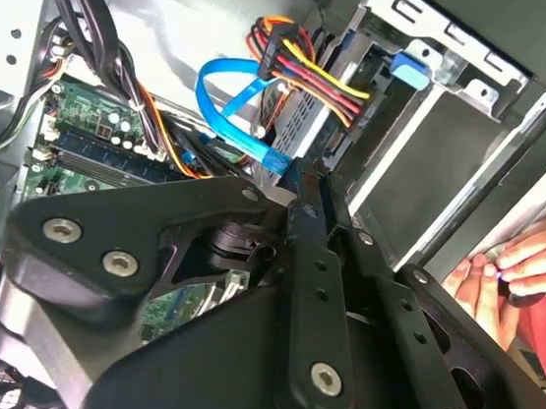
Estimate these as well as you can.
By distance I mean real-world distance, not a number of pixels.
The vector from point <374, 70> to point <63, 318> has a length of 15 cm.
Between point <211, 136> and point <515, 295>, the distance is 37 cm.
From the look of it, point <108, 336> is 7 cm from the camera.
